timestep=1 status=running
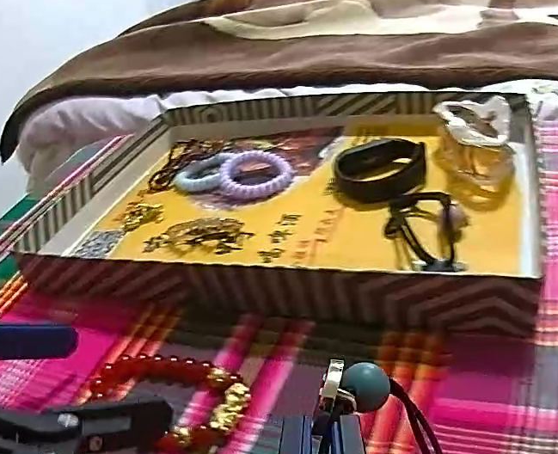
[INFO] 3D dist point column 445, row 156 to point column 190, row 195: 19.0 cm
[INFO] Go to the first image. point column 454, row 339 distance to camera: 22.9 cm
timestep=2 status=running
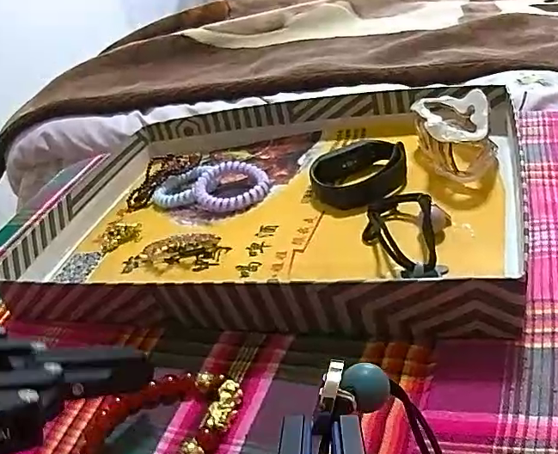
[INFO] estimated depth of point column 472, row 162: 30.5 cm
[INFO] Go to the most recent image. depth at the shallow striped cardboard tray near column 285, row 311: 24.1 cm
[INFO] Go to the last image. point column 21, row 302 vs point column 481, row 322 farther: point column 21, row 302
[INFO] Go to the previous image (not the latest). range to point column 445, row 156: 36.8 cm
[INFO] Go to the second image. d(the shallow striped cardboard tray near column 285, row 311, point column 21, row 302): 18.8 cm
